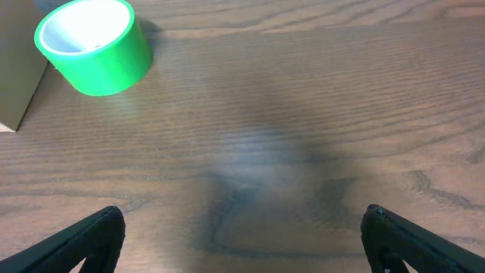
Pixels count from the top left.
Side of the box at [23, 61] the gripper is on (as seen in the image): right
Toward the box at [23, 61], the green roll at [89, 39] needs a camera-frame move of 0.043m to the left, 0.035m down and 0.035m back.
